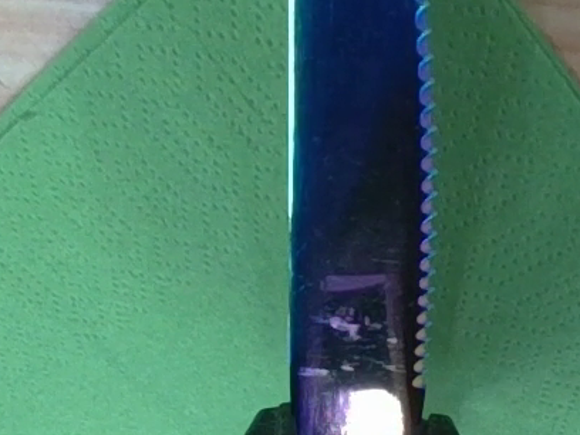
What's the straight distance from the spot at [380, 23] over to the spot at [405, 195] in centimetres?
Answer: 2
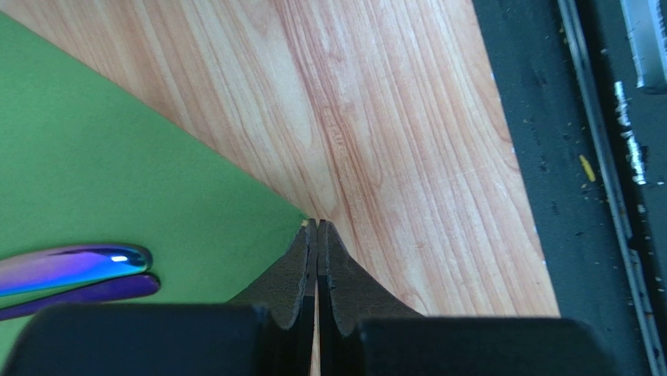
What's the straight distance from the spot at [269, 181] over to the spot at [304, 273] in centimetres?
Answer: 7
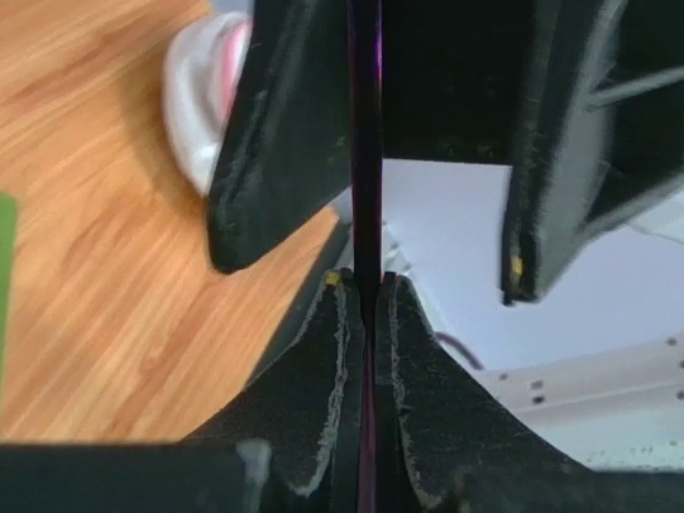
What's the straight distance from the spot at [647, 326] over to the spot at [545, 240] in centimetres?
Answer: 81
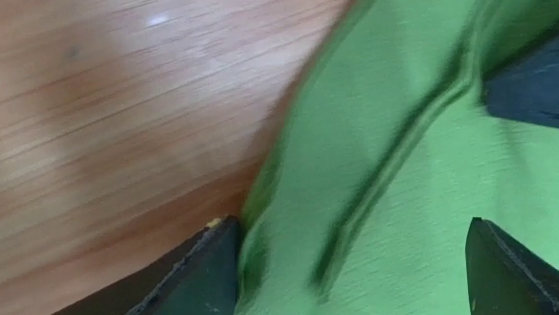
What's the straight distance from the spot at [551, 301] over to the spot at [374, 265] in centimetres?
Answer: 9
